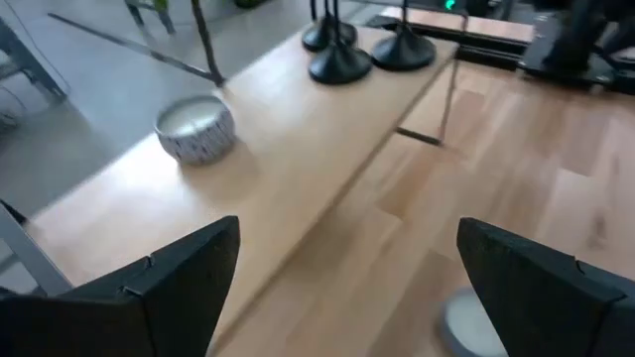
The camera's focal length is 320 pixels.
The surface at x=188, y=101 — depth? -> 28.4 cm.
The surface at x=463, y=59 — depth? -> 61.2 cm.
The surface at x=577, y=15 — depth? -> 46.4 cm.
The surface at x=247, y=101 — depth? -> 33.0 cm.
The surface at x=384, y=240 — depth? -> 37.2 cm.
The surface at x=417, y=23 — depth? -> 69.5 cm.
